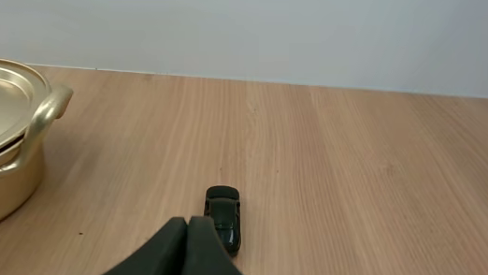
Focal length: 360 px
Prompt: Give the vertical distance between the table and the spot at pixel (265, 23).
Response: It's 7.8 cm up.

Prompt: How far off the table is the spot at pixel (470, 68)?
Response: It's 4.3 cm up.

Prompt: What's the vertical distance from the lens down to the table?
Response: The camera is at 22.1 cm.

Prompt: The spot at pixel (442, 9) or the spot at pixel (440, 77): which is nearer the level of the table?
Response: The spot at pixel (440, 77) is lower.

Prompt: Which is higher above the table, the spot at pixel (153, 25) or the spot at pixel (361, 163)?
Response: It's the spot at pixel (153, 25).

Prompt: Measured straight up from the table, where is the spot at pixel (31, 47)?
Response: It's 2.3 cm up.

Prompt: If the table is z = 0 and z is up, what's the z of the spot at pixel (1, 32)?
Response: It's 3.9 cm up.

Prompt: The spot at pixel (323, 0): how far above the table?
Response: Its height is 11.1 cm.

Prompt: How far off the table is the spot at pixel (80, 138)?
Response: It's 0.0 cm up.

